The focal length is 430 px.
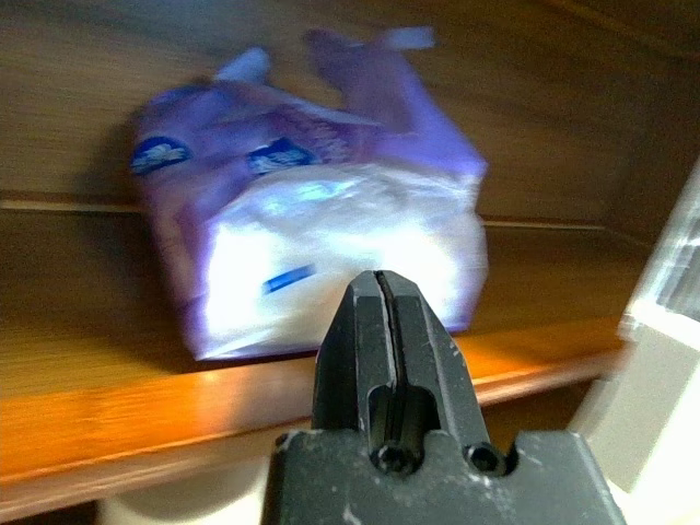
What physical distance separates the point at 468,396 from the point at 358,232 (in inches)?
2.36

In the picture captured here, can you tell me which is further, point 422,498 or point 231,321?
point 231,321

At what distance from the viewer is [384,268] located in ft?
0.408

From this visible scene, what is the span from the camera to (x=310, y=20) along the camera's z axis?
24.2 centimetres

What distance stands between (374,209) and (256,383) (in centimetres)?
5.7

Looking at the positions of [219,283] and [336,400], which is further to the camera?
[219,283]

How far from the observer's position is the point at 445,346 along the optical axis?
0.080 m

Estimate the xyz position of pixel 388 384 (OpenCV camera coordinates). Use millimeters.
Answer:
(6, 20, 72)

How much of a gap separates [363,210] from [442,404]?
0.213ft

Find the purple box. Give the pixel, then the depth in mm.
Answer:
[327,241], 115 mm

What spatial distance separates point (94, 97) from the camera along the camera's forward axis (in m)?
0.217

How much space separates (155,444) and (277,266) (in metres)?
0.051

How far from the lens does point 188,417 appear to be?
108mm

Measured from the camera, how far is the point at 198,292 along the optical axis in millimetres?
111

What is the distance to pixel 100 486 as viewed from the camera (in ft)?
0.313

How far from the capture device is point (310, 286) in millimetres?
114

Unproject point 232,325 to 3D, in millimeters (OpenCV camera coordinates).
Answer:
(-31, 16, 115)

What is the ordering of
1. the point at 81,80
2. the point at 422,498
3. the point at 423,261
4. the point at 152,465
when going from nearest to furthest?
the point at 422,498 → the point at 152,465 → the point at 423,261 → the point at 81,80
